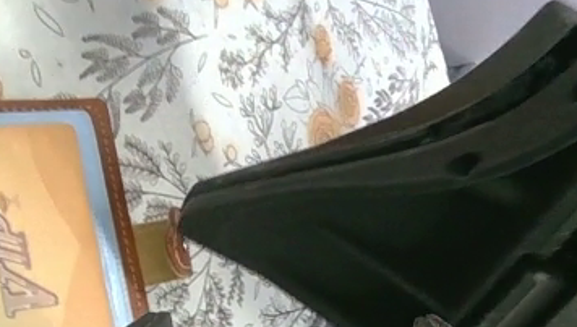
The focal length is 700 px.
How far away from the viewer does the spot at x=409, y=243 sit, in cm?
Somewhere near 18.9 cm.

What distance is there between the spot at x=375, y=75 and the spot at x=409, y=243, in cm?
About 27.4 cm apart.

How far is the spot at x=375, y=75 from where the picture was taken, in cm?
Maybe 45.1 cm.

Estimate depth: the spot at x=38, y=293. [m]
Approximately 0.198 m.

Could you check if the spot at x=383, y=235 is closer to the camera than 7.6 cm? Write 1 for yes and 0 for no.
0

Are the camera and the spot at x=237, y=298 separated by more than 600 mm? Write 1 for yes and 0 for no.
0

